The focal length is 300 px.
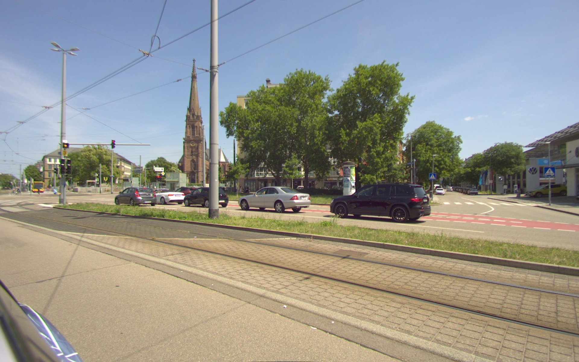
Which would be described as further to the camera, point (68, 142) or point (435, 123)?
point (435, 123)

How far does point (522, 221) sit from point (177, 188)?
5672 cm

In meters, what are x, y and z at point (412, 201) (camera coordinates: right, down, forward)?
(5.06, 0.82, 11.98)

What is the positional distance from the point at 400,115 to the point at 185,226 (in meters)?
38.5

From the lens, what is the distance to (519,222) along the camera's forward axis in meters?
13.4

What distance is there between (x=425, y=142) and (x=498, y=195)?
1973cm

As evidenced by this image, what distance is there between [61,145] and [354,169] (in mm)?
28777

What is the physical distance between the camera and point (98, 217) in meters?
15.1

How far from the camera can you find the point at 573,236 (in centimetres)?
950

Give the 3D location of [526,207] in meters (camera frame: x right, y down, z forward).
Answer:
(19.78, 2.23, 24.68)

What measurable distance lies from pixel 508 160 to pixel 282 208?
64.3m

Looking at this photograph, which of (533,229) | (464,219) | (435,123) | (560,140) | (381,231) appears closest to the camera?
(381,231)

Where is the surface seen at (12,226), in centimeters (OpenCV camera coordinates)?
(-1059, 177, 1169)

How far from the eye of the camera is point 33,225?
11.9 metres

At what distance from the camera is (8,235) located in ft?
30.9

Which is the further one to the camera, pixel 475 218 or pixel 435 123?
pixel 435 123

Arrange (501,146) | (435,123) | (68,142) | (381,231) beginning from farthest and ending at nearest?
(435,123)
(501,146)
(68,142)
(381,231)

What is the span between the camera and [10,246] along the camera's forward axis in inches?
306

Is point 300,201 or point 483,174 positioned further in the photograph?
point 483,174

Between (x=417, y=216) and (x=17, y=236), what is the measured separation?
1385 cm

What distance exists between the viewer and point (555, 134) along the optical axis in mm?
33728

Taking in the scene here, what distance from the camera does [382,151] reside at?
2710cm

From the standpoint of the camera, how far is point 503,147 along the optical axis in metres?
64.1
